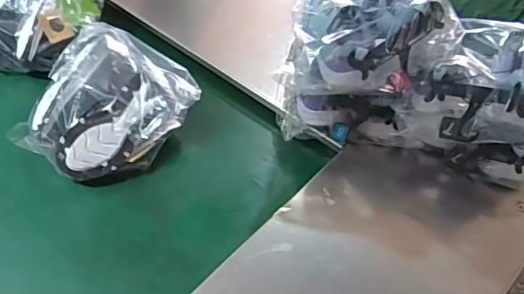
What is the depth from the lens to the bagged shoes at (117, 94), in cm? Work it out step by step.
Edge pixels: (150, 47), (65, 176)
Actual span across the line of sight ≈ 20.9 cm
Span in pixels = √((150 - 65)² + (176 - 47)²) = 154 px
Focal length ≈ 500 px
Depth = focal length × actual span / span in pixels = 500 × 20.9 / 154 = 67.9 cm
